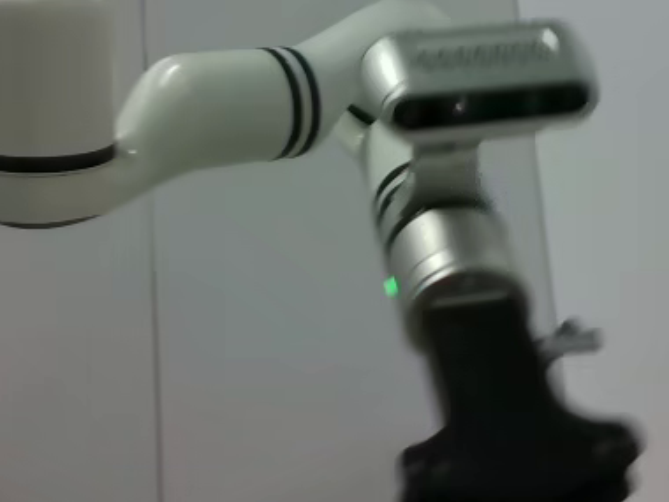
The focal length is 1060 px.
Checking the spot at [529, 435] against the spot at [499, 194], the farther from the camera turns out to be the spot at [499, 194].
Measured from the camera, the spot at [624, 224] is 96.7 cm away.
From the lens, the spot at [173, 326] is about 92.7 cm away.
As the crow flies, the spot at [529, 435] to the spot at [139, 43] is 60.7 cm.
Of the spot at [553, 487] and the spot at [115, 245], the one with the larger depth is the spot at [115, 245].
